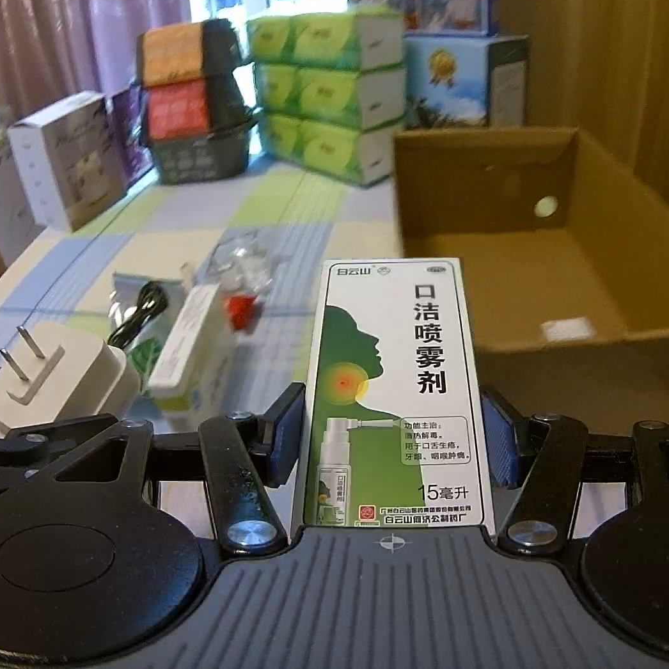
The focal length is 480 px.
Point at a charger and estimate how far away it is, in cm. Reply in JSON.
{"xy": [60, 373], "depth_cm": 15.6}
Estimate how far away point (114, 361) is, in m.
0.172
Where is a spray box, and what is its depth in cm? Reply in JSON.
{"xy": [394, 433], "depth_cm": 12.5}
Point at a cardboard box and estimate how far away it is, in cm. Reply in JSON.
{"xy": [604, 318], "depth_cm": 43.0}
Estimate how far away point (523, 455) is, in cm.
9.5
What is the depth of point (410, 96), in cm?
68.8
